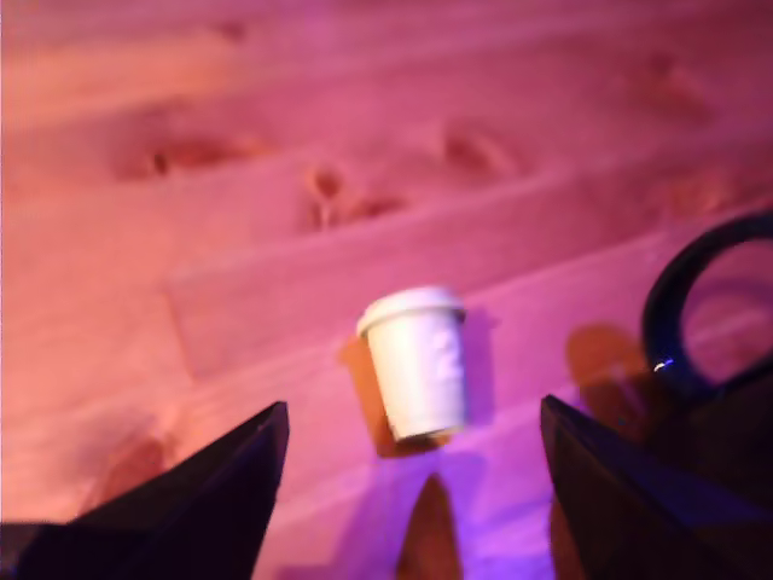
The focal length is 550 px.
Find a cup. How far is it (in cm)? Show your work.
Location: (412, 326)
Endpoints: (401, 291), (448, 432)
Size in the image = sqrt((448 - 401)^2 + (432 - 291)^2) = 149 px
Physical size: about 4.3 cm
Depth = focal length * physical size / size in the image = 550 * 4.3 / 149 = 15.9 cm
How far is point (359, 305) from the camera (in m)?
0.205
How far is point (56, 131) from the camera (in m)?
0.233
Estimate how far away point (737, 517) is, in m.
0.076
